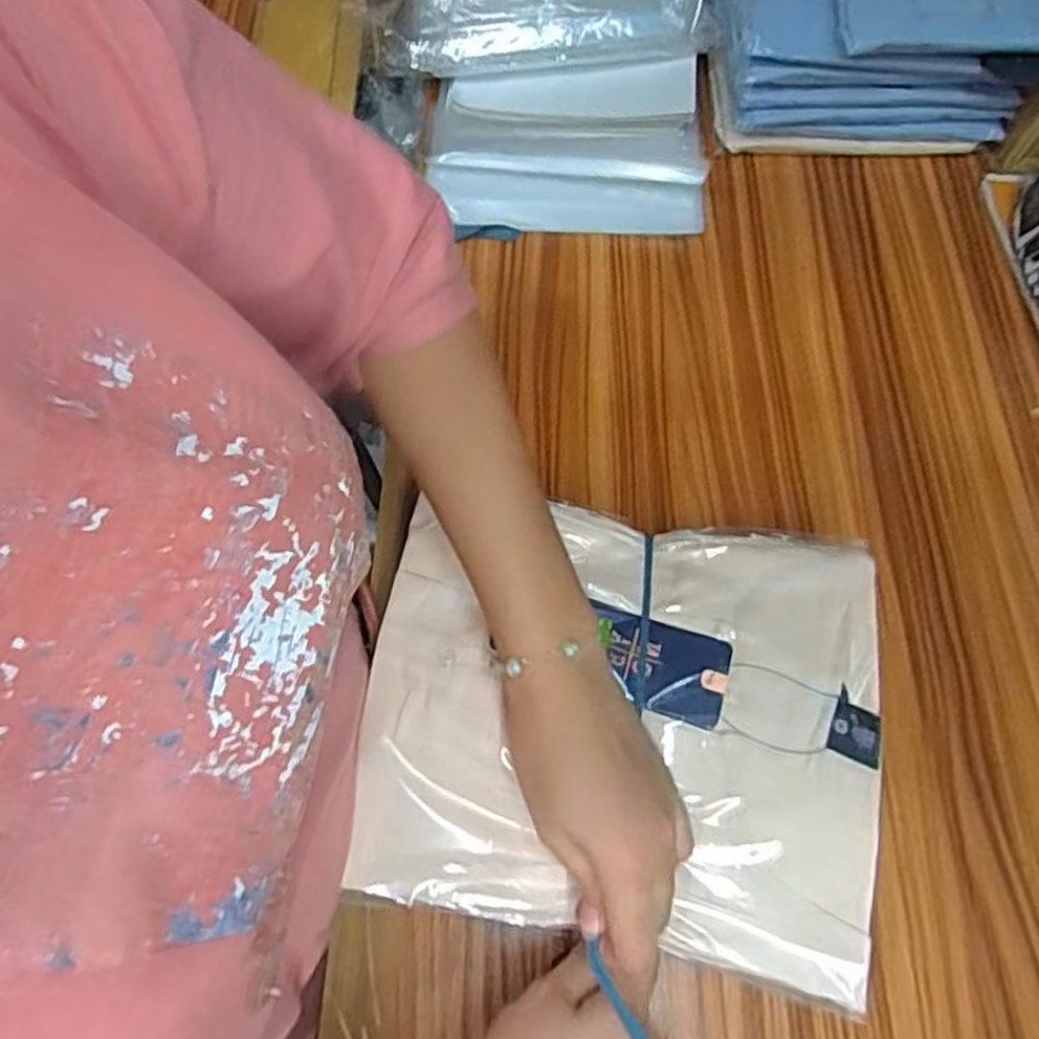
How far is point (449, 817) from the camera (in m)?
0.386
